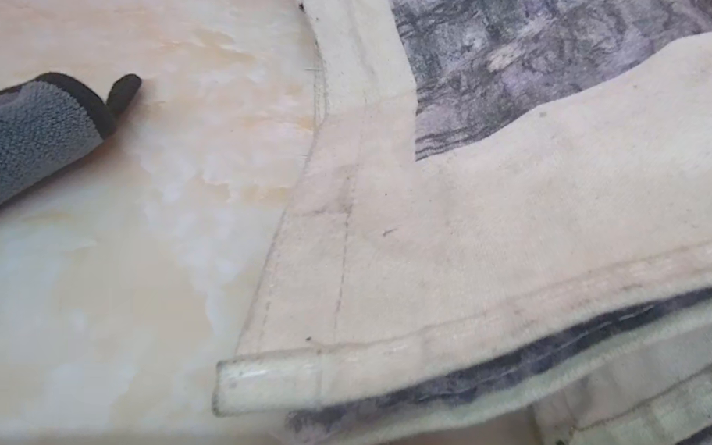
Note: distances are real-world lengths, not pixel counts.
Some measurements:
[INFO] Euclidean the point at x=702, y=244–the point at x=16, y=436: 213 millimetres.
[INFO] the point at x=386, y=428 to the point at x=681, y=415 straight line: 94 millimetres.
[INFO] the point at x=546, y=52 rearward offset from the point at x=570, y=130: 42 millimetres.
